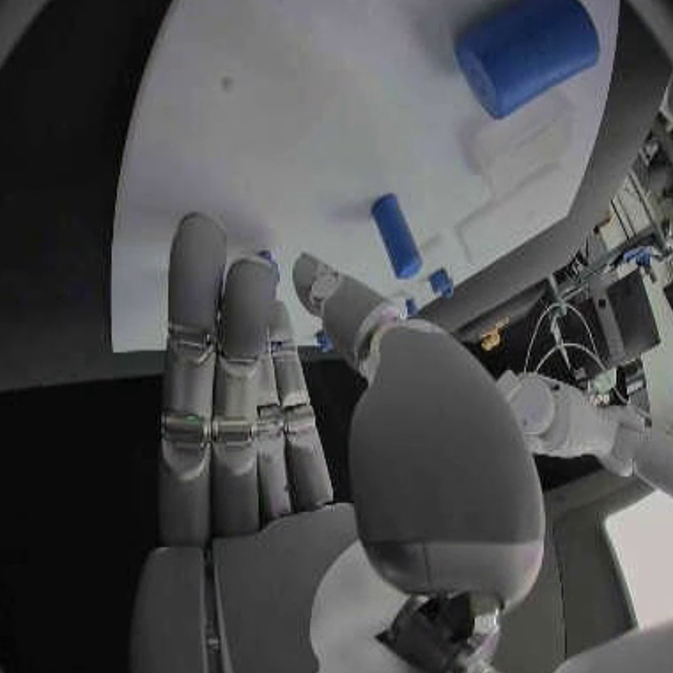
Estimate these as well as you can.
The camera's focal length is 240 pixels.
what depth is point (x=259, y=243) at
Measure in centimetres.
Estimated at 14.2 centimetres.
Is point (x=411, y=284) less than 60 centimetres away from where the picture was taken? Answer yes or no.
yes
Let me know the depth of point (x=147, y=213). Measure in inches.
It's 3.4 inches away.
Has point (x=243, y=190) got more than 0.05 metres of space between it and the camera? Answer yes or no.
yes
